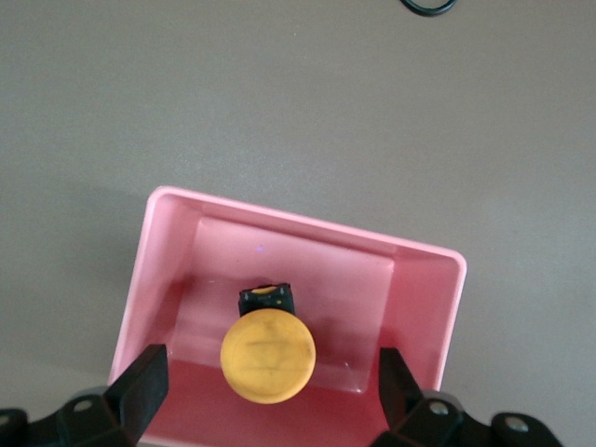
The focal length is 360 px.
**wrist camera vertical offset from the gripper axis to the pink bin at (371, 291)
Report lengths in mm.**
10 up

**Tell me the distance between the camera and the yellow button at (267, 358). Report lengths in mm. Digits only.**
144

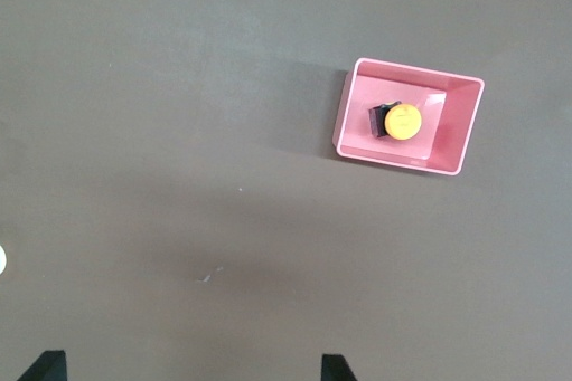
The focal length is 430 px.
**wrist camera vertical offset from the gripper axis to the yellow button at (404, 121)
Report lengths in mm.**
117 up

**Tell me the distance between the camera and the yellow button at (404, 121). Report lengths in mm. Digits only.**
468

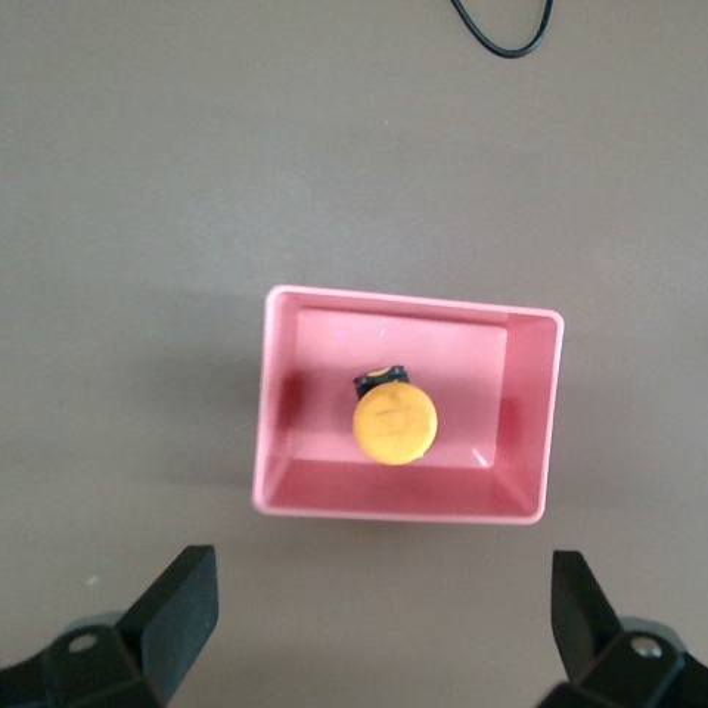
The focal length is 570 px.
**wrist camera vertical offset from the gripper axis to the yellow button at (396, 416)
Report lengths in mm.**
20 up

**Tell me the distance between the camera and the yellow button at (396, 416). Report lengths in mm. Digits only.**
264

